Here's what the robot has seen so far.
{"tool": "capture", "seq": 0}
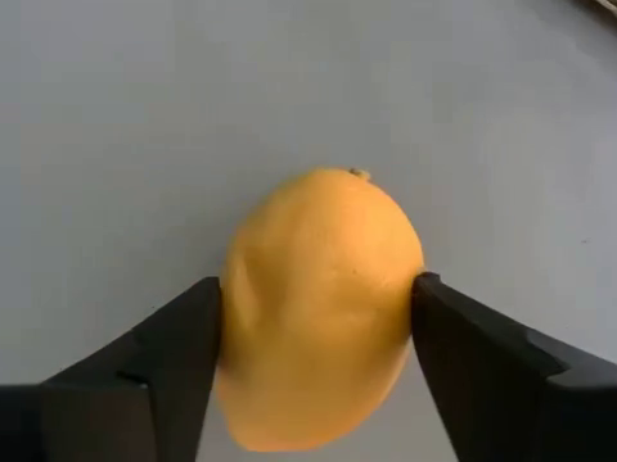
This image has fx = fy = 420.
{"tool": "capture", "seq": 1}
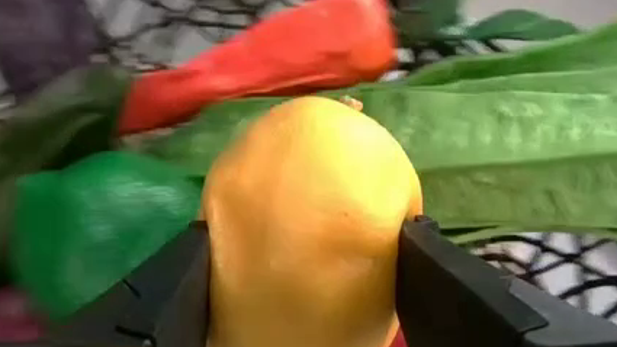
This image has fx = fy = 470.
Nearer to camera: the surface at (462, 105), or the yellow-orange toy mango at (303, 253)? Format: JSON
{"estimate": "yellow-orange toy mango at (303, 253)"}

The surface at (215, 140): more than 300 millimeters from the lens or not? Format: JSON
{"estimate": false}

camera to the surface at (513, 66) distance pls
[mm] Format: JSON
{"estimate_mm": 155}

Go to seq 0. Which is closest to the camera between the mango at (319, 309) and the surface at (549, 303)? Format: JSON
{"estimate": "mango at (319, 309)"}

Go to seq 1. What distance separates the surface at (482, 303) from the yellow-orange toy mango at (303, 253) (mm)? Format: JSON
{"estimate_mm": 33}

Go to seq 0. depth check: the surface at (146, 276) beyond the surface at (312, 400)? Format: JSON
{"estimate": true}

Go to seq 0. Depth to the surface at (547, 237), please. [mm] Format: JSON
{"estimate_mm": 156}

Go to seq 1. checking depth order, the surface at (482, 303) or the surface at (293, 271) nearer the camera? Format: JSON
{"estimate": "surface at (482, 303)"}

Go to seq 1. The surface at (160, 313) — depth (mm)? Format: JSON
{"estimate_mm": 64}

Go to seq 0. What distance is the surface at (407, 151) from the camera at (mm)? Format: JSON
{"estimate_mm": 154}

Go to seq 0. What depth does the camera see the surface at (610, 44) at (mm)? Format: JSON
{"estimate_mm": 168}

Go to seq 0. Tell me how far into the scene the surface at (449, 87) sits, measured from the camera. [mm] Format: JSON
{"estimate_mm": 159}

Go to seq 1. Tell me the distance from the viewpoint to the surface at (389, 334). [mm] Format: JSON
{"estimate_mm": 106}

